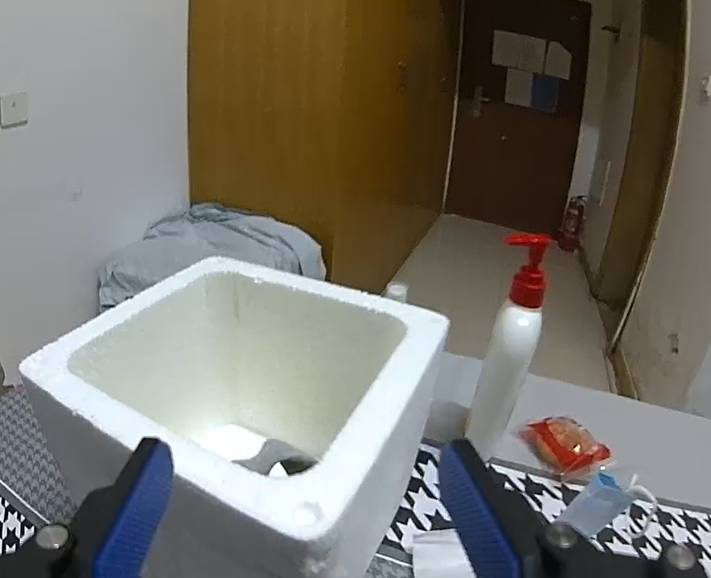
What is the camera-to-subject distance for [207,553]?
0.525 ft

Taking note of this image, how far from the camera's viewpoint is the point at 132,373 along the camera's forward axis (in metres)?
0.241

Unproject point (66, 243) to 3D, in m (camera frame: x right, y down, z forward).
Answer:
(-0.809, -0.144, 1.092)

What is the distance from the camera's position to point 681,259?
1371 mm

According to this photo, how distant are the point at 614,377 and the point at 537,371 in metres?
0.416

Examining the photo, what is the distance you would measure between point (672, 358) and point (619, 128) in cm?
183.8

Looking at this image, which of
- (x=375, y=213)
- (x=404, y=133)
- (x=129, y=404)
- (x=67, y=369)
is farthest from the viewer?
(x=404, y=133)

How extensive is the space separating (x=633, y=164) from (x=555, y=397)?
2.386 metres

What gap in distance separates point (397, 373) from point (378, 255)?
1.901m

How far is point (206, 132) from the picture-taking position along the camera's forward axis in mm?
1471

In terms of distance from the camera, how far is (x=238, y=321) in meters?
0.315

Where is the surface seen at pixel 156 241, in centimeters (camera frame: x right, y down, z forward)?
(-63.7, -16.3, 136.3)

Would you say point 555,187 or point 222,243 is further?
point 555,187

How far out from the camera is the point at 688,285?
1.275m

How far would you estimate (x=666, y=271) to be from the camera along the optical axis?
4.949 ft

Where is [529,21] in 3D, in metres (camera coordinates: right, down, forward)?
(1.419, -2.121, 2.954)

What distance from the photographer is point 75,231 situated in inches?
43.98

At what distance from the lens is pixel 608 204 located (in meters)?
2.575

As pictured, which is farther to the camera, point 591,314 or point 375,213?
point 591,314

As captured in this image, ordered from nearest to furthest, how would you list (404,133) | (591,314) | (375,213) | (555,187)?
(375,213), (404,133), (591,314), (555,187)

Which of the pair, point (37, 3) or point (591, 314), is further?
point (591, 314)

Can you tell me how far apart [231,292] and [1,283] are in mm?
1005

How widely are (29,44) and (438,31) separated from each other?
7.422 ft
